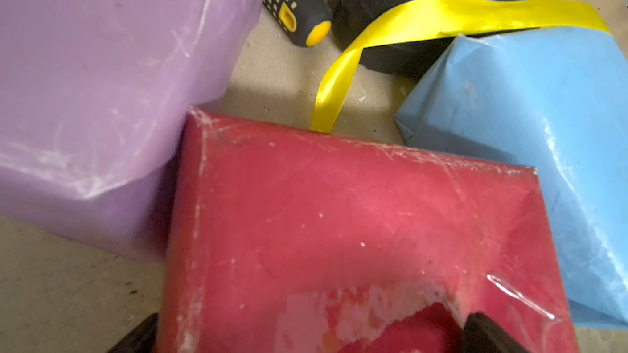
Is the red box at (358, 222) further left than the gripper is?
No
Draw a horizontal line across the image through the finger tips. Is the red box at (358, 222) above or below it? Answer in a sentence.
In the image, the red box at (358, 222) is above the finger tips.
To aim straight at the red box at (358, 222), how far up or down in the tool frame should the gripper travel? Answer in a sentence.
In the wrist camera image, the vertical offset of the red box at (358, 222) from the gripper's pointing line is 3.7 cm up.
